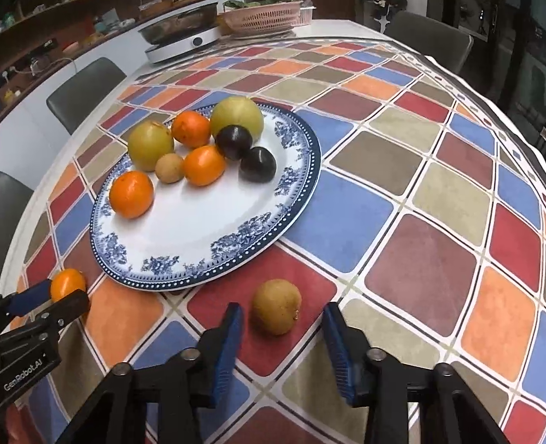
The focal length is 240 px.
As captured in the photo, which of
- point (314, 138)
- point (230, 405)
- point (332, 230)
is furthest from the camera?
point (314, 138)

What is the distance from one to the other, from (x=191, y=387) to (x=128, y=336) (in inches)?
4.04

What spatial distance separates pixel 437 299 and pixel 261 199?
13.6 cm

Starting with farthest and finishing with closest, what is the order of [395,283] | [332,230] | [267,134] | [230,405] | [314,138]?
[267,134]
[314,138]
[332,230]
[395,283]
[230,405]

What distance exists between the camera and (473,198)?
154 mm

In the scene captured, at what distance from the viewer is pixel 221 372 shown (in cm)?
7.3

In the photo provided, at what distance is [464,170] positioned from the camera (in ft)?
0.567

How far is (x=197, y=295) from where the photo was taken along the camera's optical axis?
5.55 inches

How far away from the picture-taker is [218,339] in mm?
86

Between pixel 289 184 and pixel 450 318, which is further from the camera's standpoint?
pixel 289 184

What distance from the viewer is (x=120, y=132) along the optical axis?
0.313 m

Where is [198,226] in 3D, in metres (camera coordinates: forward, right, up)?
(0.168, -0.053, -0.003)

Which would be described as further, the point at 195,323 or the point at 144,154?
the point at 144,154

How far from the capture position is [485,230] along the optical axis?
0.136m

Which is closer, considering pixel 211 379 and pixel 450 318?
pixel 211 379

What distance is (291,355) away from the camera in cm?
11.3

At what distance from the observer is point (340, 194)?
0.170 m

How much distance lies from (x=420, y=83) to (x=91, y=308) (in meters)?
0.502

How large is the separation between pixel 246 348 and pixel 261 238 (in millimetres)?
64

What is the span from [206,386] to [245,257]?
0.261 ft

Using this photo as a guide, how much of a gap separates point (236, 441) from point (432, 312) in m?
0.134

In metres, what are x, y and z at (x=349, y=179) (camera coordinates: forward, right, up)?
(0.178, 0.059, 0.034)

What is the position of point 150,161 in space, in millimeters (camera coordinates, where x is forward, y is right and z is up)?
(201, -114, 59)
